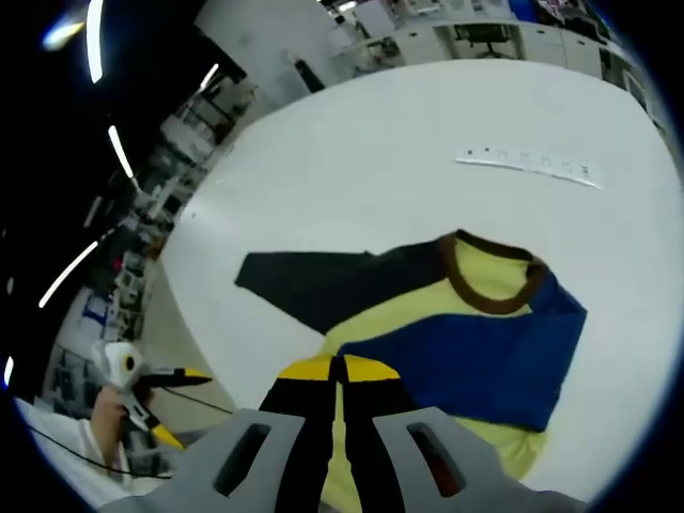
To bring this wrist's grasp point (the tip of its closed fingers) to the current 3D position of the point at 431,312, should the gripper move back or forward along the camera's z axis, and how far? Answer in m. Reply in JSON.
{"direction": "forward", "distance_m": 0.125}

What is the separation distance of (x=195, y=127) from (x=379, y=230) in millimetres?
5792

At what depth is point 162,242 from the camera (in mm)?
4399

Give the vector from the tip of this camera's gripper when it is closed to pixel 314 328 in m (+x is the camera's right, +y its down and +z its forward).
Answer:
(-0.048, 0.054, 0.204)

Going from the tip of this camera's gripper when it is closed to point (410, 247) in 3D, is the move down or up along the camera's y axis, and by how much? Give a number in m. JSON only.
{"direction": "up", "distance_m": 0.068}

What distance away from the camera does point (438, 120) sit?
0.403 meters

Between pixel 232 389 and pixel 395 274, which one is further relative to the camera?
pixel 232 389

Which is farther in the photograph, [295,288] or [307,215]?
[307,215]

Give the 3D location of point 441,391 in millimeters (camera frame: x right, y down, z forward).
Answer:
(113, 148, 199)

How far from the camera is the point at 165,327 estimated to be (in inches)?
102.79

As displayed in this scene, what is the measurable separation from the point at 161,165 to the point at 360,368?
6.046 m

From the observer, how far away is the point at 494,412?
0.494 feet

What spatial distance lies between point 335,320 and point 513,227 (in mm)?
284

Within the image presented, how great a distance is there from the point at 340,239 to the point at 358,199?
89 millimetres

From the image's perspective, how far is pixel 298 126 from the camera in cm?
80.6

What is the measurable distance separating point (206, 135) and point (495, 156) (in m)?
5.872

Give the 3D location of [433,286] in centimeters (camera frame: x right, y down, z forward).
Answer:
(11.8, 3.8, 26.6)

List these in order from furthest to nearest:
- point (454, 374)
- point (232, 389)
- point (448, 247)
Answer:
point (232, 389), point (448, 247), point (454, 374)

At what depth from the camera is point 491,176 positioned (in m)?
0.285

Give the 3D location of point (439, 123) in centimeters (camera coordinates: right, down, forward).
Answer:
(22.0, -29.1, 39.8)

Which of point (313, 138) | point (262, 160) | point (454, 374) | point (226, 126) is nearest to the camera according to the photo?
point (454, 374)

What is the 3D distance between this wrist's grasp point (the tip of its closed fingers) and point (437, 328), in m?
0.149

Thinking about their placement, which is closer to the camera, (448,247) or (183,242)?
(448,247)

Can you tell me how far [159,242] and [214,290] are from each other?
5575mm

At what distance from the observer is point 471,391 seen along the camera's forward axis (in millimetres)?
178

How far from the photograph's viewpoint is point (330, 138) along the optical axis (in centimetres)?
60.0

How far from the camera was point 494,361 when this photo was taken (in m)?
0.180
